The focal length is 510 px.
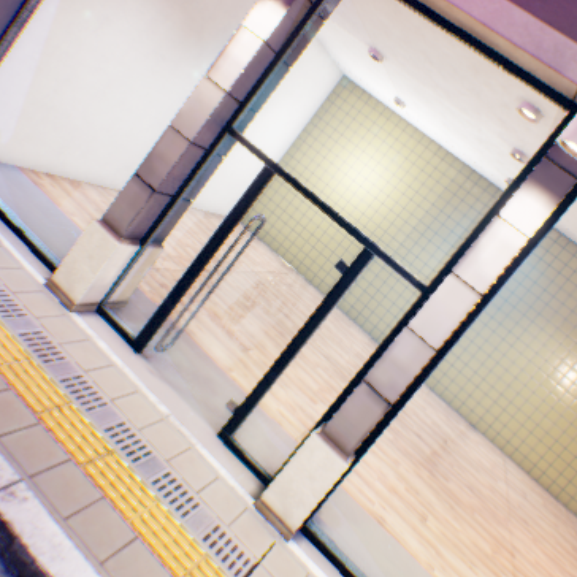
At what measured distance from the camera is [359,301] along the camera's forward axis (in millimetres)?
11755

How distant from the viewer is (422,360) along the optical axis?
398 cm

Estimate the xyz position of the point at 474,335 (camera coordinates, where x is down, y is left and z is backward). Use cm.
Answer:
(100, -412, -1077)

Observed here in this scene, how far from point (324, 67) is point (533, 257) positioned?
20.4ft

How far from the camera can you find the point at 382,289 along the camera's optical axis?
11532 mm

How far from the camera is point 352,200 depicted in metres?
11.8

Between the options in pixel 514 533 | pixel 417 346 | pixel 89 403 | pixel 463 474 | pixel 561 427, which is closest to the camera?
pixel 417 346

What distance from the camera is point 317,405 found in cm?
690

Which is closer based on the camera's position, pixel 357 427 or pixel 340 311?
pixel 357 427

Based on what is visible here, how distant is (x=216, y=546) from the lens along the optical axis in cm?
392

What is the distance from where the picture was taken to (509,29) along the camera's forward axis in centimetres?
361

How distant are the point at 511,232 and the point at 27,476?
11.9 feet

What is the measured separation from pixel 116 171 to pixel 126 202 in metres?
4.00

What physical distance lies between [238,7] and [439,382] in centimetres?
840

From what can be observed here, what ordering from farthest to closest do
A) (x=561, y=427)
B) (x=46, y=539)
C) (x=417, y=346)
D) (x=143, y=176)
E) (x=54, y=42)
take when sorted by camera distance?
(x=561, y=427) → (x=54, y=42) → (x=143, y=176) → (x=417, y=346) → (x=46, y=539)

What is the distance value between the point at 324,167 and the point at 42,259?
7683mm

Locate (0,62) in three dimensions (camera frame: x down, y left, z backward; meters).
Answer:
(-2.57, 3.17, -5.98)

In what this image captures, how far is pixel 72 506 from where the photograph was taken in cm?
350

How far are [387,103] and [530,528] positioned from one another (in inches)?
343

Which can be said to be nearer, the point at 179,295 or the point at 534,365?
the point at 179,295

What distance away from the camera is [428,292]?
4.20 m

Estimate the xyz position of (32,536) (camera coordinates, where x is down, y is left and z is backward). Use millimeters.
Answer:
(1353, 1381, -3199)

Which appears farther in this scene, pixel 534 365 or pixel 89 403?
pixel 534 365
